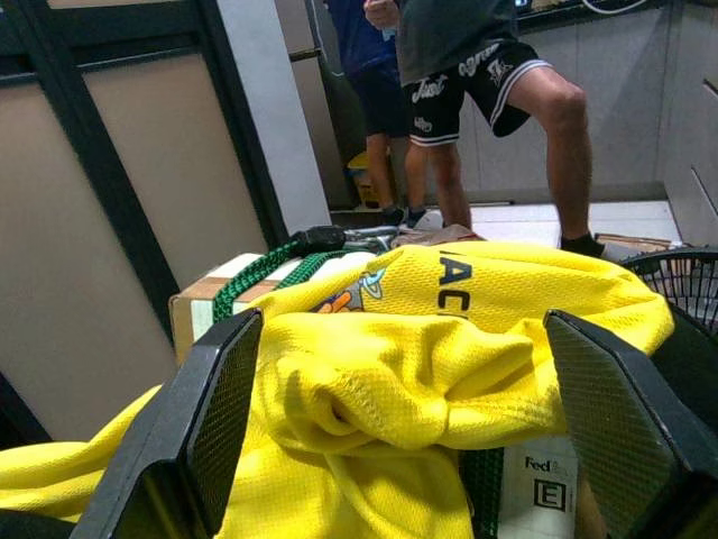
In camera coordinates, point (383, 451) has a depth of 14.7 cm.
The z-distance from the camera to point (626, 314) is 13.7 cm.
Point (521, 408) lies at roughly 12.6 cm from the camera.
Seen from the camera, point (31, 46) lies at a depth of 67.2 cm.
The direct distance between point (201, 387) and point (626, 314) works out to 12.4 cm.
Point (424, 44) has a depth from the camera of 109.9 cm.
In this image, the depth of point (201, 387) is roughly 7.7 cm.
